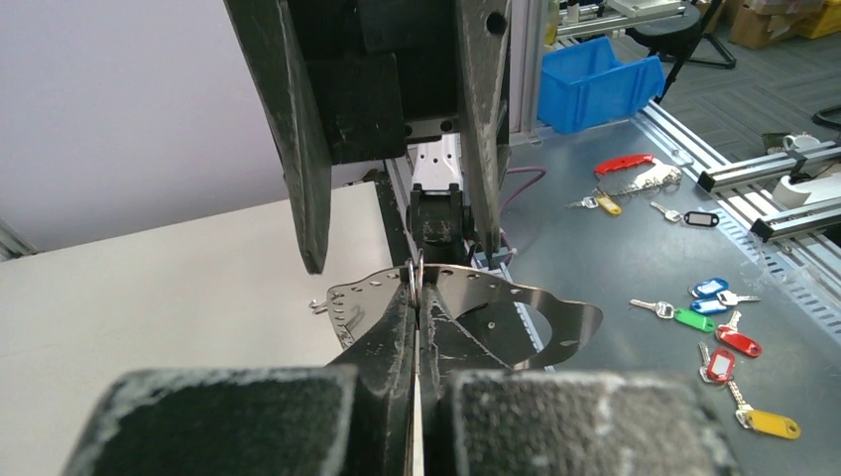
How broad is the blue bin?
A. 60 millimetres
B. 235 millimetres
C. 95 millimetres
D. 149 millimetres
B

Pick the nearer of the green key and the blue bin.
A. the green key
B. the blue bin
A

